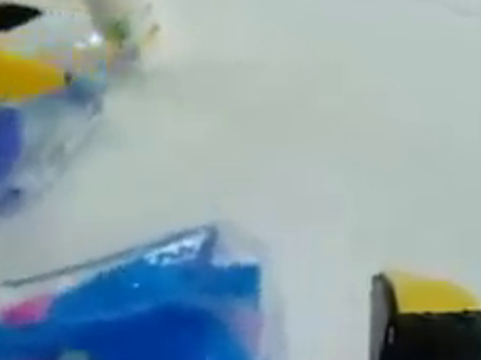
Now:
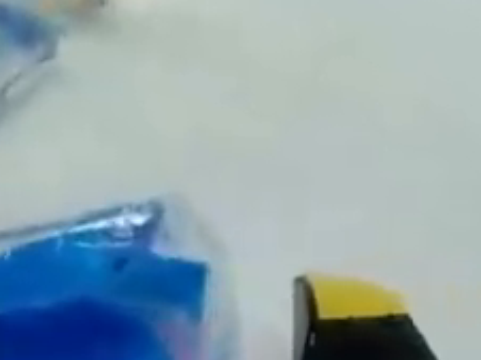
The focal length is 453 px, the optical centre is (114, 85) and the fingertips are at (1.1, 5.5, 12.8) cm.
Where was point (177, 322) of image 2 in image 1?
[241, 311]
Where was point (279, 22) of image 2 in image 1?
[292, 62]
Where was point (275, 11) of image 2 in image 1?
[287, 52]
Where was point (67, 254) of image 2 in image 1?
[143, 272]
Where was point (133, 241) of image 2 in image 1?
[195, 256]
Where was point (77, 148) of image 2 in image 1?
[136, 188]
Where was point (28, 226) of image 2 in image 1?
[107, 256]
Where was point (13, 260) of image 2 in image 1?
[99, 282]
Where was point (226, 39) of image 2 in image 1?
[247, 82]
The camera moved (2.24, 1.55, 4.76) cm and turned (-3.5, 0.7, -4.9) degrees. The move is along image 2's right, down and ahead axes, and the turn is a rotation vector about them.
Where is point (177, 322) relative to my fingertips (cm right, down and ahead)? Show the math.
Same point in image 1: (241, 311)
Lens distortion: too large to triangulate
Estimated depth ≈ 11.0 cm
Right of the camera ≈ 1.7 cm
Down from the camera ≈ 6.4 cm
Offset = (right, down, depth) - fingertips = (1.7, 6.4, 11.0) - (1.1, 5.5, 12.8) = (0.6, 0.9, -1.8) cm
Is that point where the fingertips would close? yes
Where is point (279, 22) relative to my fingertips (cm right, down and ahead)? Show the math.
Same point in image 1: (292, 62)
Lens distortion: too large to triangulate
Estimated depth ≈ 26.7 cm
Right of the camera ≈ 10.3 cm
Down from the camera ≈ -3.9 cm
Offset = (right, down, depth) - fingertips = (10.3, -3.9, 26.7) - (1.1, 5.5, 12.8) = (9.2, -9.4, 13.9) cm
Is that point where the fingertips would close? no
